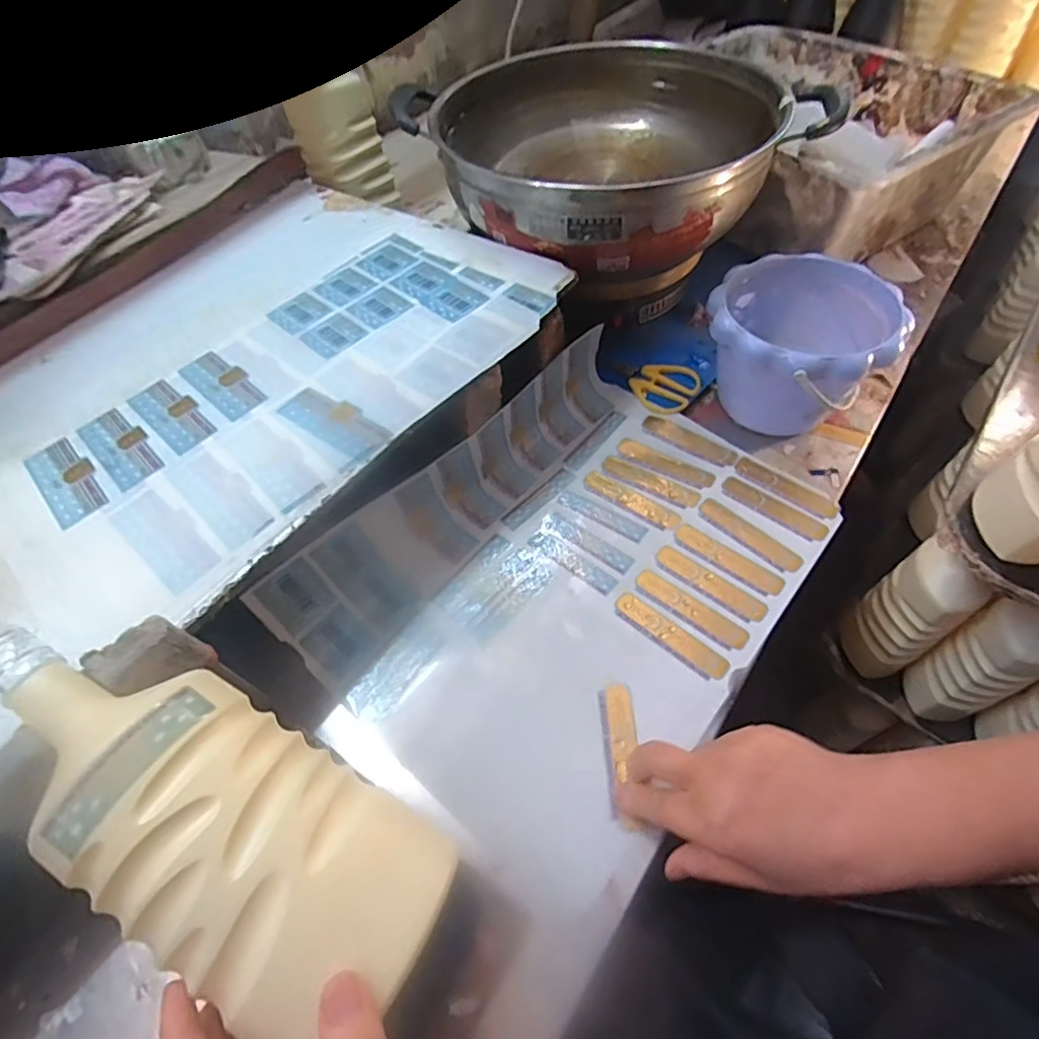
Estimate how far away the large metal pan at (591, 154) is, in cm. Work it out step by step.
Edge pixels: (390, 111), (850, 111)
True size ≈ 47.0 cm
Size in pixels = 850 - 390 = 460 px
Focal length ≈ 570 px
Distance = focal length · true size / size in pixels = 570 · 47.0 / 460 = 58.2 cm
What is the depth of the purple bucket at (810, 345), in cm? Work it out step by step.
Edge pixels: (709, 331), (913, 331)
True size ≈ 19.2 cm
Size in pixels = 913 - 709 = 204 px
Distance = focal length · true size / size in pixels = 570 · 19.2 / 204 = 53.6 cm
